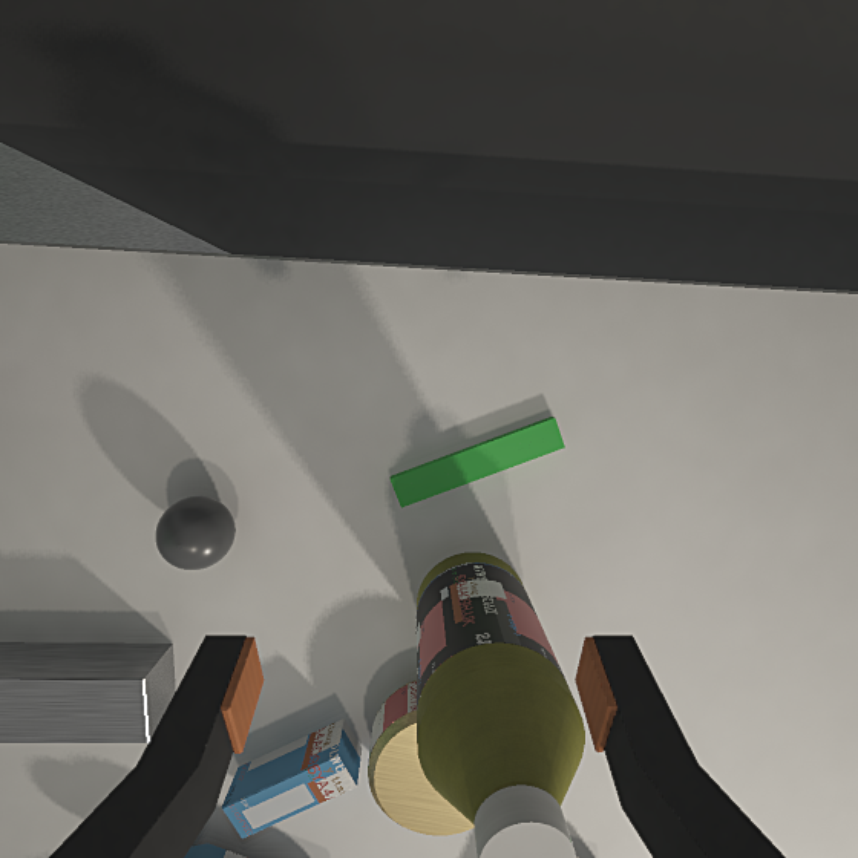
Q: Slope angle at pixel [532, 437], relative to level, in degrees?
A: 1°
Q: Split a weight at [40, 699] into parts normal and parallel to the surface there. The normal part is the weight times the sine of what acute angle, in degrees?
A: 90°
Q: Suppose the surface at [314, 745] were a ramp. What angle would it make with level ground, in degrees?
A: 90°
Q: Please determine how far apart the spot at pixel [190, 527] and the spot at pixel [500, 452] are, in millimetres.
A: 169 mm
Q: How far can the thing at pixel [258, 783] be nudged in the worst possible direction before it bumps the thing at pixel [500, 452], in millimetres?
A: 144 mm
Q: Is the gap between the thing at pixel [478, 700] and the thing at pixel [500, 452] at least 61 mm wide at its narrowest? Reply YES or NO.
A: NO
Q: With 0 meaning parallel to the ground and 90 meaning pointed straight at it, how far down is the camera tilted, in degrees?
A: 80°
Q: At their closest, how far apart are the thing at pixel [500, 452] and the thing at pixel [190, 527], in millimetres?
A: 89 mm
